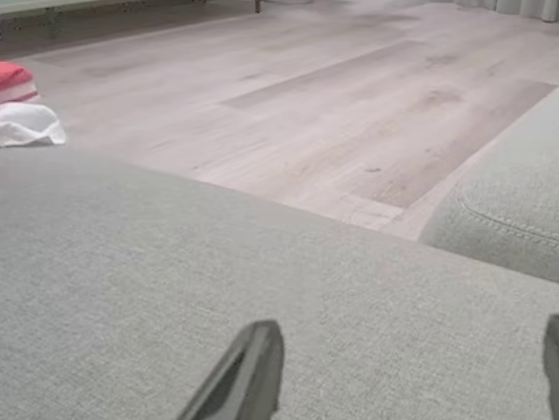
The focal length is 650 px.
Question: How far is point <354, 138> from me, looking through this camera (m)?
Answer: ~1.63m

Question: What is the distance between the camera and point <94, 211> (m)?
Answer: ~0.39m

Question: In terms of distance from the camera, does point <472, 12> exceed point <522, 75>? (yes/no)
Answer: Yes

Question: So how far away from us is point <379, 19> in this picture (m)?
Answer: ~3.15m

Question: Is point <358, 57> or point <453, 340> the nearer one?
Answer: Point <453, 340>

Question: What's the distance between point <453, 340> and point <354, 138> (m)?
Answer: ~1.39m

